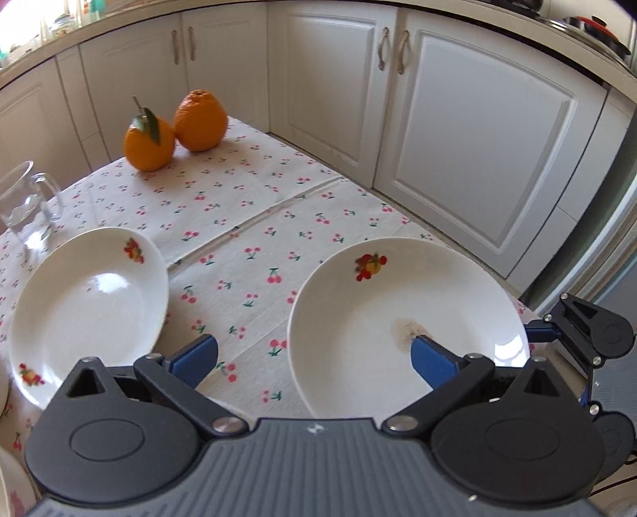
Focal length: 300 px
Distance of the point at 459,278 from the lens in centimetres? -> I'd say 23.1 cm.
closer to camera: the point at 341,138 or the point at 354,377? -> The closer one is the point at 354,377.
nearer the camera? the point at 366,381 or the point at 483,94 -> Going with the point at 366,381.
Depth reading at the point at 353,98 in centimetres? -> It's roughly 87.8 cm from the lens.
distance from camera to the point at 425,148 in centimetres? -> Estimated at 80.6 cm.
